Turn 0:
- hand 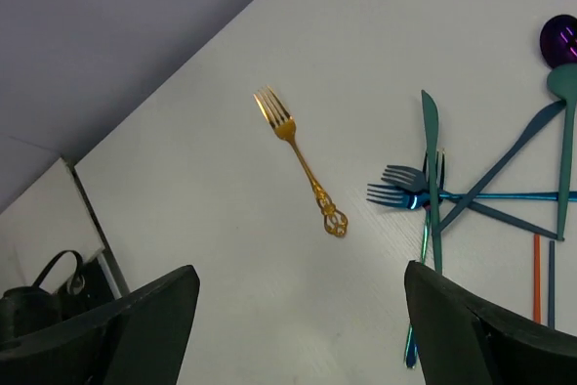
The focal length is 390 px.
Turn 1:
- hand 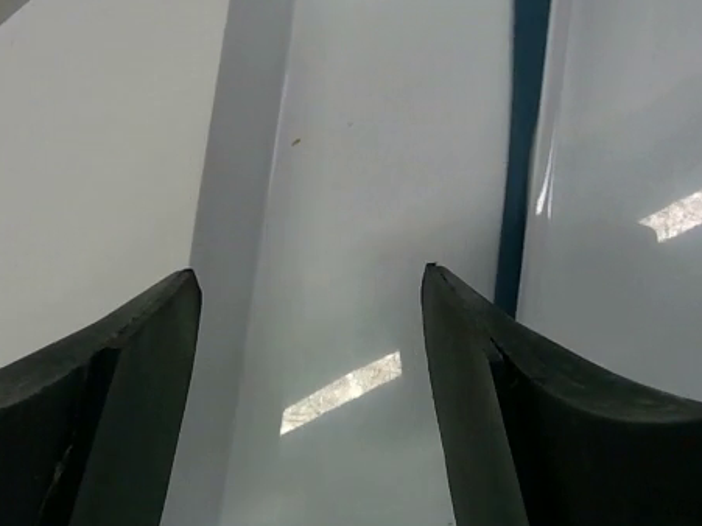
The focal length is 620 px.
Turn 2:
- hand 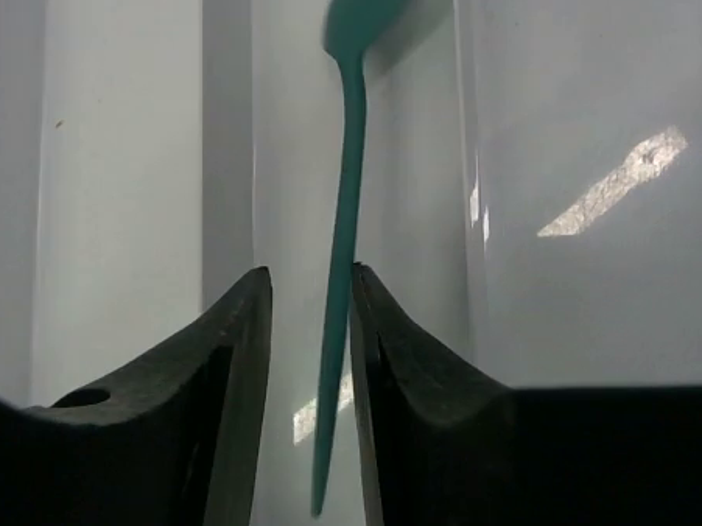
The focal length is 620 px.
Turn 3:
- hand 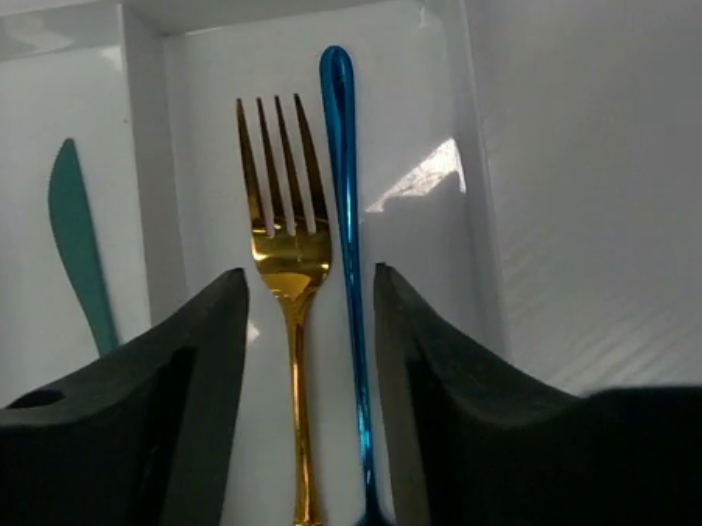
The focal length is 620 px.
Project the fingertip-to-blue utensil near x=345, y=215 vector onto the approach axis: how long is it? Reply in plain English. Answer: Still 0.048m.
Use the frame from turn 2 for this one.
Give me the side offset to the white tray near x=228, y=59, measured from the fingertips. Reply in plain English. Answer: About 0.030m left, I think.
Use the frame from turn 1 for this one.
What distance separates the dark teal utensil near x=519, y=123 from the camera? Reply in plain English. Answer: Roughly 0.197m from the viewpoint.
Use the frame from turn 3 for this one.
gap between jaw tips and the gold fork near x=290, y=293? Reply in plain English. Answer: Around 0.055m, I'd say.
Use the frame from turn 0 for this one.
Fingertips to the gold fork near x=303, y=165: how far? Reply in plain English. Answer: About 0.300m straight-line.
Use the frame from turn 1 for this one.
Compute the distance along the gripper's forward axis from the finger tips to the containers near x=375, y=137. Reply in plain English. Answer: 0.076m.
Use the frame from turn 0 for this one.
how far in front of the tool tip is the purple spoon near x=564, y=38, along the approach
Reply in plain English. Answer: Roughly 0.269m.
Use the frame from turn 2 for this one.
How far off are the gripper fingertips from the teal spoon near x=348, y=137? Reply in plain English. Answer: 0.067m away.
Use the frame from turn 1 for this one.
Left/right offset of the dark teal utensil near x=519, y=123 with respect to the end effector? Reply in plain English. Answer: 0.066m right or so.
